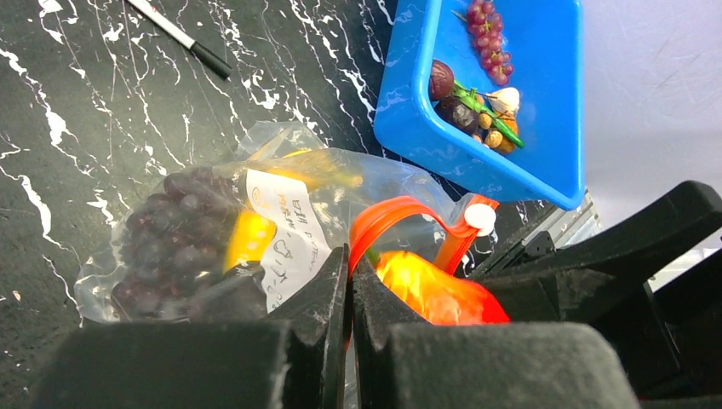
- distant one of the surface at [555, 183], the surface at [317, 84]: the surface at [555, 183]
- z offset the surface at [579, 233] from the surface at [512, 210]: 10 centimetres
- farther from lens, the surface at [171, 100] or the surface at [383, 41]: the surface at [383, 41]
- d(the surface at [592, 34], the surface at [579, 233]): 36 centimetres
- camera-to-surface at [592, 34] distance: 63 centimetres
